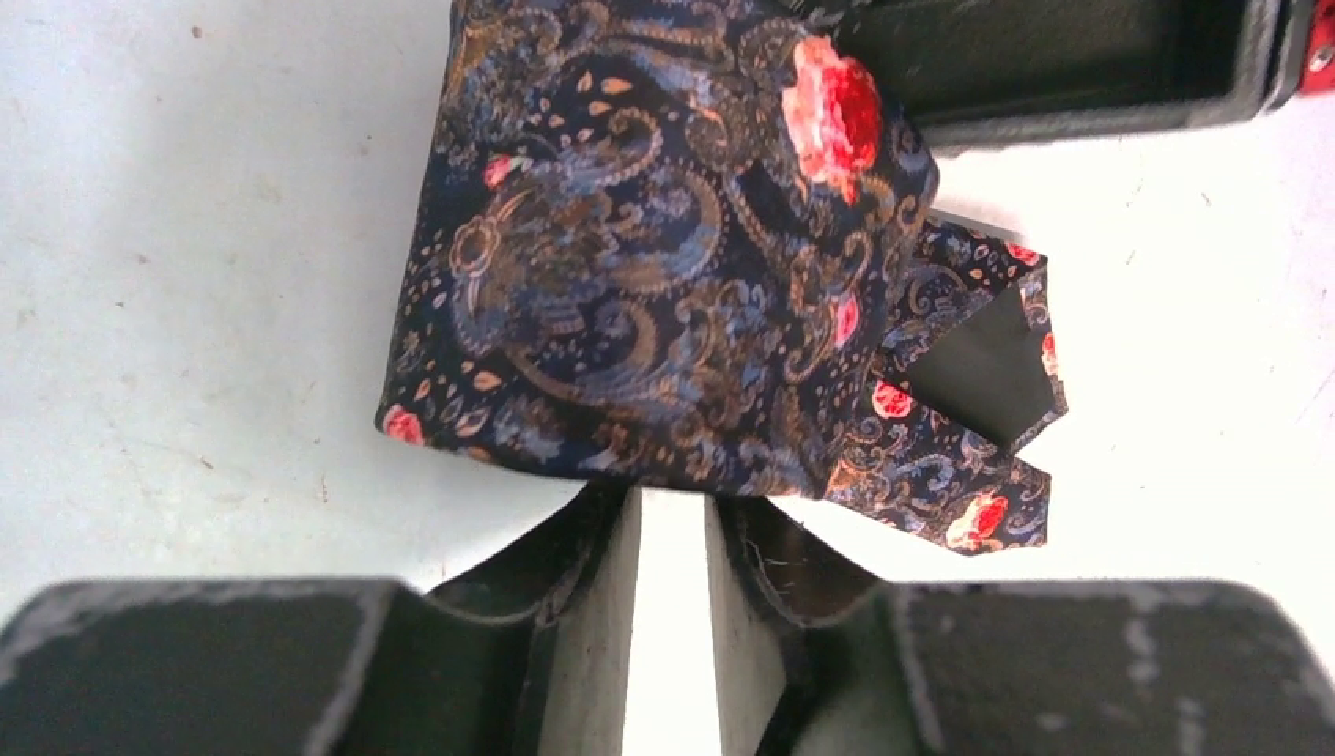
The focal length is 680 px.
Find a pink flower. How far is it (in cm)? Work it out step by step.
Position in the image: (832, 103)
Opposite edges: (815, 181), (846, 59)
Size in pixels = √((846 − 815)² + (181 − 59)²) = 126 px
Real size ≈ 1.7 cm
Distance from the camera = focal length × real size / size in pixels = 680 × 1.7 / 126 = 9.2 cm
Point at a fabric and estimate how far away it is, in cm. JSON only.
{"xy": [679, 188], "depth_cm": 8.0}
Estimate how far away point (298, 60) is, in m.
0.113
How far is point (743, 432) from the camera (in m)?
0.090
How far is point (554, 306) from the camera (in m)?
0.080
